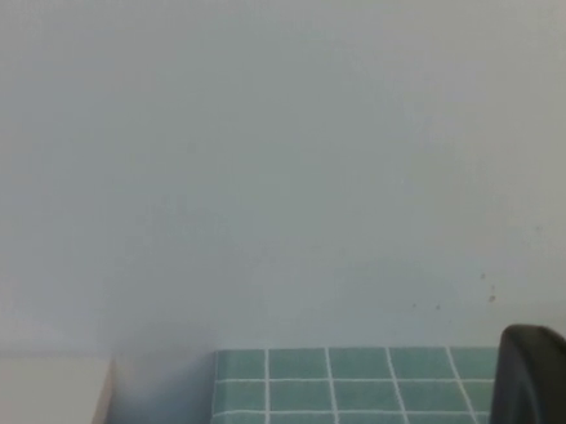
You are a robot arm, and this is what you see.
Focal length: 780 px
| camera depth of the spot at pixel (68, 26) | 55 cm |
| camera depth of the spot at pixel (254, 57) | 56 cm |
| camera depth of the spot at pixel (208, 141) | 58 cm |
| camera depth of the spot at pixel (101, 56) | 56 cm |
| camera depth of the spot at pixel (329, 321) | 65 cm |
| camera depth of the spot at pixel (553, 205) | 62 cm |
